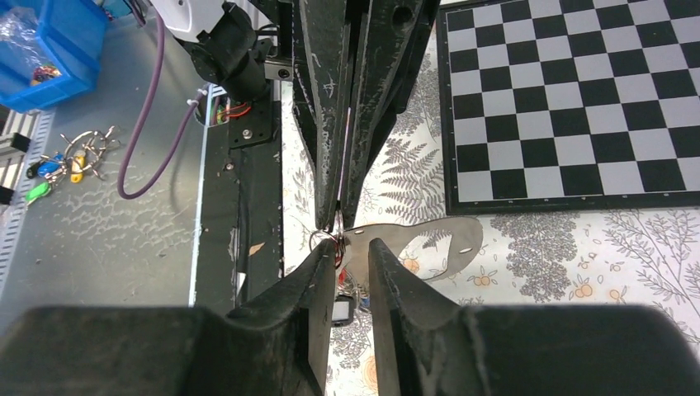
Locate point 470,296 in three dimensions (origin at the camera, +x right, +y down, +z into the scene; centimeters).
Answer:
(12.4, 10.1, 38.0)

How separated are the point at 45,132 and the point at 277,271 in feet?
1.87

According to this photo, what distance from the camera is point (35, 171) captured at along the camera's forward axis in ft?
2.03

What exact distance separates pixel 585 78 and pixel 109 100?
2.474 feet

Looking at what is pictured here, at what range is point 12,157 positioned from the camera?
2.159 feet

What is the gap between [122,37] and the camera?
0.70 m

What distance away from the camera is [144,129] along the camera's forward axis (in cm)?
59.4

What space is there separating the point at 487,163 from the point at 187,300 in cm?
40.8

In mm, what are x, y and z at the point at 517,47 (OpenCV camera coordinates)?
(208, -197, 450)

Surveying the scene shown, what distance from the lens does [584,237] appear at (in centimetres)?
37.2

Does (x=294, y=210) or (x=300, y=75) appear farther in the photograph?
(x=294, y=210)

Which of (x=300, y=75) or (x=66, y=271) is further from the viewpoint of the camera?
(x=66, y=271)

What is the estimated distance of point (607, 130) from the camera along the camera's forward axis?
38.5 centimetres

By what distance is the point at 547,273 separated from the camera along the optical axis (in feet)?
1.21

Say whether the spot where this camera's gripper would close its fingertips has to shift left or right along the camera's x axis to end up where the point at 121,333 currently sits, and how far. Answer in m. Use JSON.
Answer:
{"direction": "left", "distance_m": 0.020}

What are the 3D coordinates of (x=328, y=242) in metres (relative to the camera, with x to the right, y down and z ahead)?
(-0.010, 0.015, 0.137)

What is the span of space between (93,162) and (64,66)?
17.3 centimetres

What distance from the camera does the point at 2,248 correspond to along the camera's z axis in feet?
1.90

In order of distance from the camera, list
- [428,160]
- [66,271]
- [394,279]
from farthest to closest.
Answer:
1. [66,271]
2. [428,160]
3. [394,279]

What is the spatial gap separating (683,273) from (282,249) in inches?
16.65

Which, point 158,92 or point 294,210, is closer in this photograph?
point 294,210

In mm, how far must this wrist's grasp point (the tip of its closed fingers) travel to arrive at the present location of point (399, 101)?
80

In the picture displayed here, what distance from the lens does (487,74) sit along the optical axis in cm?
44.7

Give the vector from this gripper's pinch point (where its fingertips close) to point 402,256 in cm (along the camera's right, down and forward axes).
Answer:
(5.7, 4.5, 26.3)

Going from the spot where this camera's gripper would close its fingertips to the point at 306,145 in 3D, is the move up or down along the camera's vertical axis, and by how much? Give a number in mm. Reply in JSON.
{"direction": "up", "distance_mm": 45}

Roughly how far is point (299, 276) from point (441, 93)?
0.41 m

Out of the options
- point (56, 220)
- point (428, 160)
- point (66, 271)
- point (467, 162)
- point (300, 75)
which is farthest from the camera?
point (56, 220)
